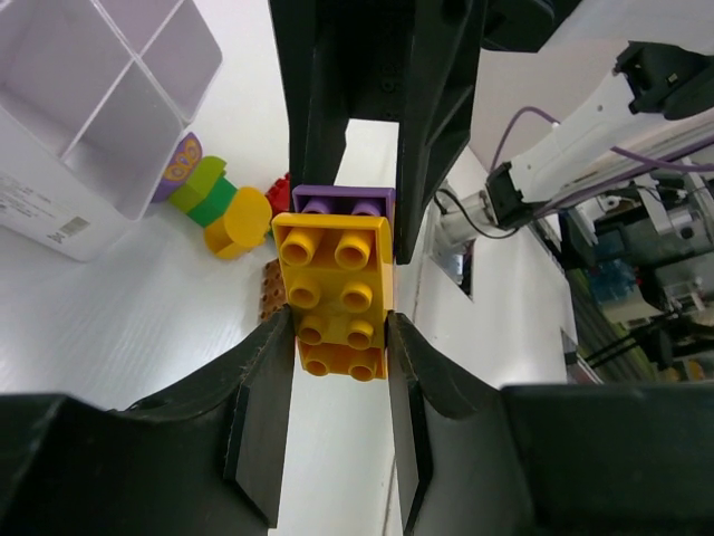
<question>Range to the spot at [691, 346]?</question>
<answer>3572 millimeters</answer>
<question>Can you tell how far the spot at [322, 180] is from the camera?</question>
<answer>171 millimeters</answer>
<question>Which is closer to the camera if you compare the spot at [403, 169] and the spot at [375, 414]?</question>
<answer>the spot at [403, 169]</answer>
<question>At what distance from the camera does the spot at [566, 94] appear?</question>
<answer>817 millimeters</answer>
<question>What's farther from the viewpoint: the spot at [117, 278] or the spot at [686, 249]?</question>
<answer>the spot at [686, 249]</answer>
